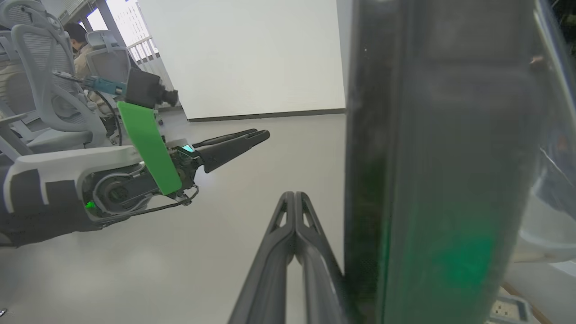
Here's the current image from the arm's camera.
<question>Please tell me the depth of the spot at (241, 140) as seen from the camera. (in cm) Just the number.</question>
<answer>30.3</answer>
